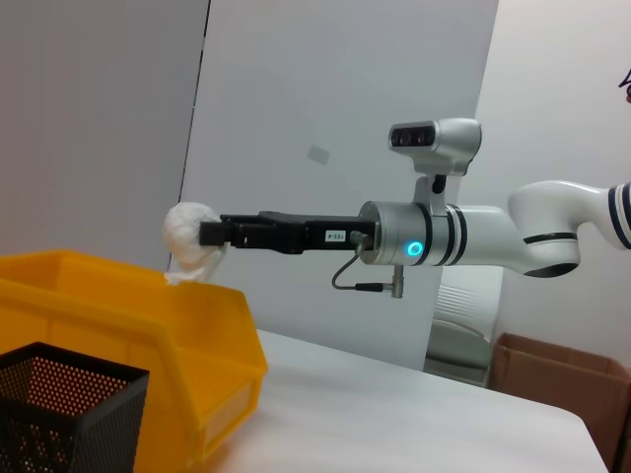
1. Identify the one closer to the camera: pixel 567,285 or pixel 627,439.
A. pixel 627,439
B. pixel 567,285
A. pixel 627,439
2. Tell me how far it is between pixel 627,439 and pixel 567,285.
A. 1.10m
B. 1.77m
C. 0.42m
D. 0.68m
D. 0.68m
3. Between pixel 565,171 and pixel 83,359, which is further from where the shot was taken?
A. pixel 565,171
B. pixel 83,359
A. pixel 565,171
